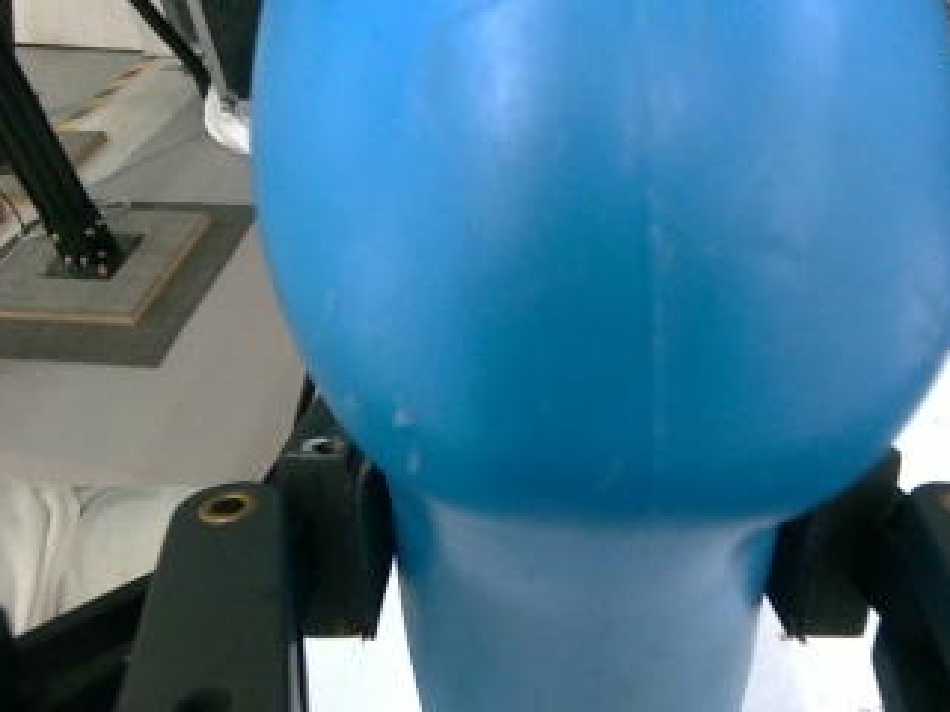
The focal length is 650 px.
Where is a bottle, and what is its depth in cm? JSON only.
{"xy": [613, 268], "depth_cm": 4.4}
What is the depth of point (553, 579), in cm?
6.3
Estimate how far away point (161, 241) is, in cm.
154.6
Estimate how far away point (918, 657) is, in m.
0.065
